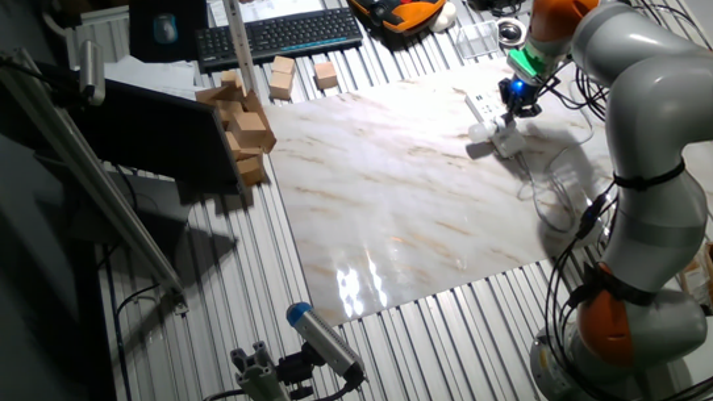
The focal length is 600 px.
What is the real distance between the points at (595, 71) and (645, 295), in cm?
37.8
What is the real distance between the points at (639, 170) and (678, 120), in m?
0.089
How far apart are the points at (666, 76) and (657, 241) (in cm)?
24.9
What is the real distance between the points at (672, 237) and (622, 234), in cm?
7.6
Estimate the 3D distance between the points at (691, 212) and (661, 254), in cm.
7.8
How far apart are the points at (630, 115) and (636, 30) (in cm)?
20.3
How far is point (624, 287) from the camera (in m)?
0.940
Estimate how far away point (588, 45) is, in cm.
101.0
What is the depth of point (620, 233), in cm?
95.5
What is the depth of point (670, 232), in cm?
90.1
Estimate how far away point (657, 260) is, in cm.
91.7
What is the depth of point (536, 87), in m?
1.359
